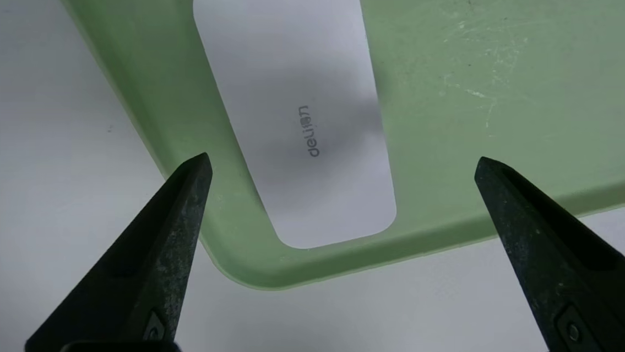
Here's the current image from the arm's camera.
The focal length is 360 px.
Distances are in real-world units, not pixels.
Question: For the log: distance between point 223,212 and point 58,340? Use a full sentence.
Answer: Taking depth into account, point 223,212 and point 58,340 are 141mm apart.

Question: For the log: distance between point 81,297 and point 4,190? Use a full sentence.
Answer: Taking depth into account, point 81,297 and point 4,190 are 180mm apart.

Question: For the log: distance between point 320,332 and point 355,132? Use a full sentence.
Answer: Taking depth into account, point 320,332 and point 355,132 are 167mm apart.

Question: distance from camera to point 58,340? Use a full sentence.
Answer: The estimated depth of point 58,340 from the camera is 62mm.

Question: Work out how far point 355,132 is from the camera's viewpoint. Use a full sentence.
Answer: In this image, the depth of point 355,132 is roughly 148mm.

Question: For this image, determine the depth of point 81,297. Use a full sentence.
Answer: Point 81,297 lies at roughly 70mm from the camera.

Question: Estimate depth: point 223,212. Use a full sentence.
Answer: The scene depth at point 223,212 is 203mm.

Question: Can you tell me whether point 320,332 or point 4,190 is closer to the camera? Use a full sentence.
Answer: For point 320,332 versus point 4,190, closer to the camera is point 4,190.

